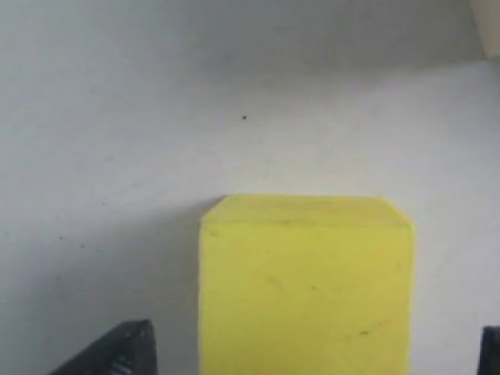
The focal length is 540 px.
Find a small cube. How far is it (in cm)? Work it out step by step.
Pixel: (308, 275)
Edge pixels: (200, 308), (408, 311)
Size in pixels = √((408 − 200)² + (311 − 308)²) = 208 px
Actual size ≈ 5.4 cm
Depth = focal length × actual size ÷ size in pixels = 540 × 5.4 ÷ 208 = 14.0 cm
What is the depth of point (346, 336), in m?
0.14
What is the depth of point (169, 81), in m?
0.20
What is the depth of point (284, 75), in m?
0.20
